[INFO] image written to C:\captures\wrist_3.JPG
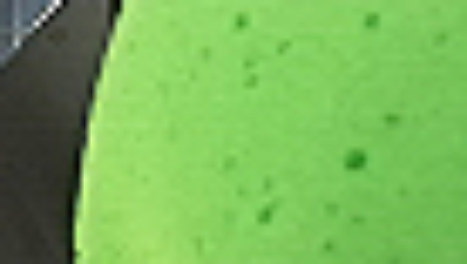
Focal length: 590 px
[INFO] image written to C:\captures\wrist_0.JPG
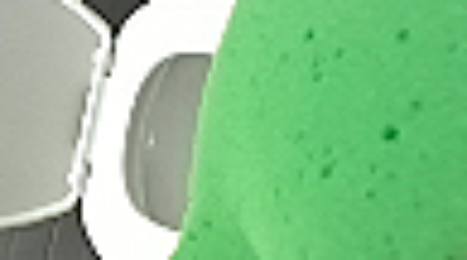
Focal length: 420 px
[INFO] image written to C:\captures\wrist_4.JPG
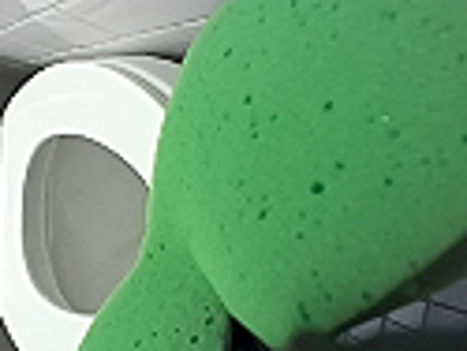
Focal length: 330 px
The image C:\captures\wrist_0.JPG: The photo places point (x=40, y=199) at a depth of 61.4 cm.
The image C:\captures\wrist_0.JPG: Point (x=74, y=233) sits 97.5 cm from the camera.
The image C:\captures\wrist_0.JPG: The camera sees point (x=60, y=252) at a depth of 96.2 cm.
